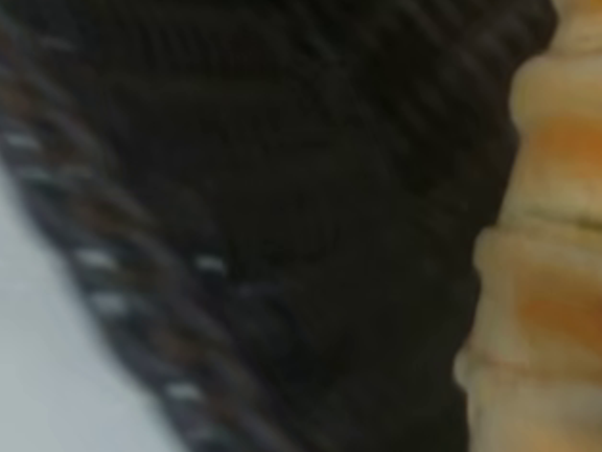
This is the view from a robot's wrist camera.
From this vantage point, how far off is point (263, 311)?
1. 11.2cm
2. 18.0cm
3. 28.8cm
2.
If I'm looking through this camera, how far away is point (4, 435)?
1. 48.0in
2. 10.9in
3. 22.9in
2.
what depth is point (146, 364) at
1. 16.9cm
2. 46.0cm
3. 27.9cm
1.
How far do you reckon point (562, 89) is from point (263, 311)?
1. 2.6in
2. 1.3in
1.
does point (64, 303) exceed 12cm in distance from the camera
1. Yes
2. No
1.
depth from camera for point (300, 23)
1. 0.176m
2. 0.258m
2.
